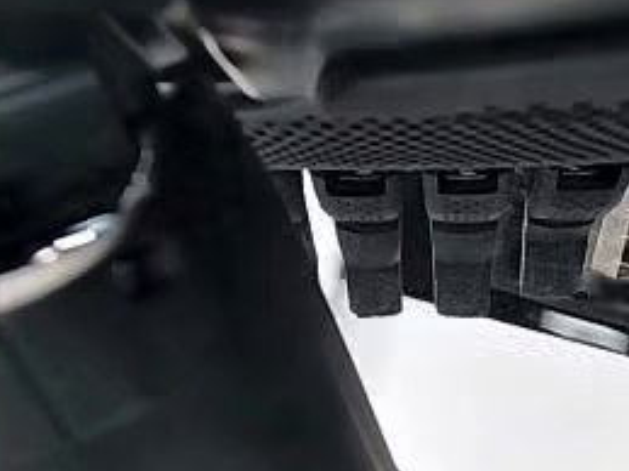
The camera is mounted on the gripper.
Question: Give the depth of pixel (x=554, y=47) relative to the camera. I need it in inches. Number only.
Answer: 2

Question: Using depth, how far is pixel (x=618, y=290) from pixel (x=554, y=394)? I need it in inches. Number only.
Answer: 4

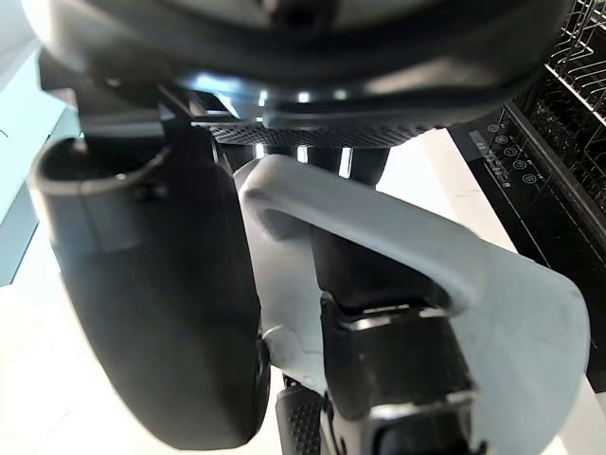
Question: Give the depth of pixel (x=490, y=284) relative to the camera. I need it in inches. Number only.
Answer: 3

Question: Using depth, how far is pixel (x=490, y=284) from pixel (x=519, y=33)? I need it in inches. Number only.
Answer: 2

